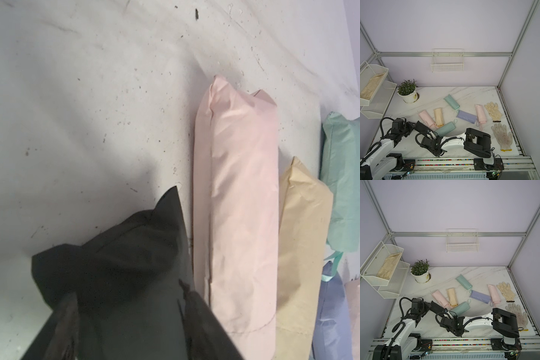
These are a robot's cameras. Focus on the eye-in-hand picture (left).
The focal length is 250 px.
| the spot at pixel <352, 128> camera range | 36.7 cm. |
| the spot at pixel <266, 25> camera range | 24.9 cm. |
| the spot at pixel <200, 267> camera range | 18.1 cm. |
| the spot at pixel <315, 300> camera range | 25.3 cm. |
| the spot at pixel <43, 71> camera range | 10.0 cm. |
